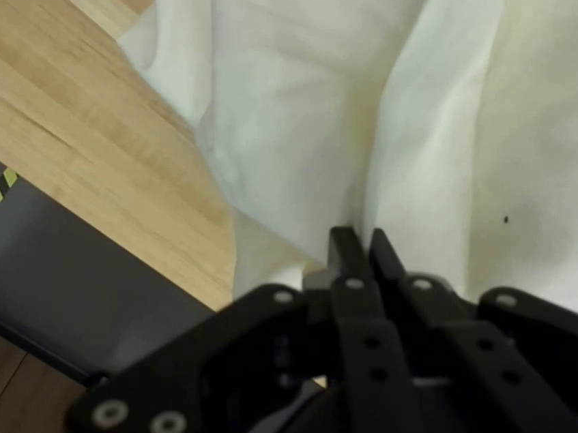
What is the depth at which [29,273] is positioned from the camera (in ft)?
6.892

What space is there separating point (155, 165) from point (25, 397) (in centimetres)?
224.1

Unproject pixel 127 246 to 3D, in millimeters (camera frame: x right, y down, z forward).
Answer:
(-155, 29, 474)

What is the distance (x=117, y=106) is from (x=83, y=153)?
2.37 inches

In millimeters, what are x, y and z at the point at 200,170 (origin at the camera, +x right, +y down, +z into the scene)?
(-73, -38, 410)

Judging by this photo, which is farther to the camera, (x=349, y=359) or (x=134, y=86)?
(x=134, y=86)

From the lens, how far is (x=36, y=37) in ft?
1.155

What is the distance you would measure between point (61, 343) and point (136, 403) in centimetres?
262.2

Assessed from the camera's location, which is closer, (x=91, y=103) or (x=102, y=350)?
(x=91, y=103)

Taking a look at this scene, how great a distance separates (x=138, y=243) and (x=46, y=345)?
2.292 metres

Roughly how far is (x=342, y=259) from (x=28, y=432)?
8.131ft

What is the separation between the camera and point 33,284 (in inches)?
84.40

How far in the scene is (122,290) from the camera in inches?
83.37

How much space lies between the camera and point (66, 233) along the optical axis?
6.348 feet

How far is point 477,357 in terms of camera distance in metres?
0.094

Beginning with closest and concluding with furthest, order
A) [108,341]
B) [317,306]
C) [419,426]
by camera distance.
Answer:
[419,426] < [317,306] < [108,341]

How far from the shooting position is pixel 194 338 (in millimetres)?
102

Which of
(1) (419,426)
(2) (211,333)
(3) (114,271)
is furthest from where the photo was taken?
(3) (114,271)

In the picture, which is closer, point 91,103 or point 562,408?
point 562,408

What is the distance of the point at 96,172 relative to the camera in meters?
0.424

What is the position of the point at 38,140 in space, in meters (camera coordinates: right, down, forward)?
(-0.209, -0.063, 0.410)

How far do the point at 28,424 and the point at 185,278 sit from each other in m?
2.131

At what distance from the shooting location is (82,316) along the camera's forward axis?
225.1cm
